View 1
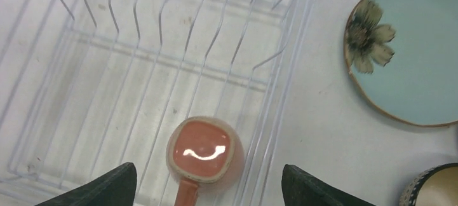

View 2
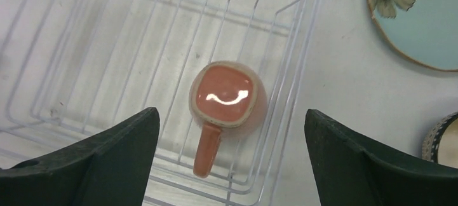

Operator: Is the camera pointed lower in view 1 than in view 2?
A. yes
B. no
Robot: B
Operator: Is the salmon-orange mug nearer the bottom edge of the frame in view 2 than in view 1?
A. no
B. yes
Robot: A
